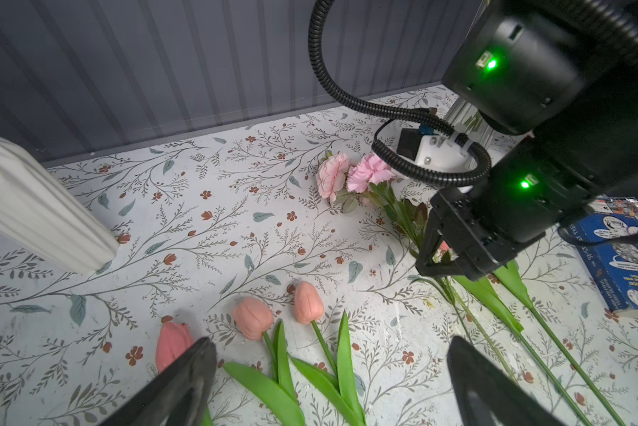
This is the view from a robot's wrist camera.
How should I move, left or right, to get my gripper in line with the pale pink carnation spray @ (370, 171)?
right
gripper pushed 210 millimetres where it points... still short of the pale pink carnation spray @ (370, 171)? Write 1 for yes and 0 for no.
1
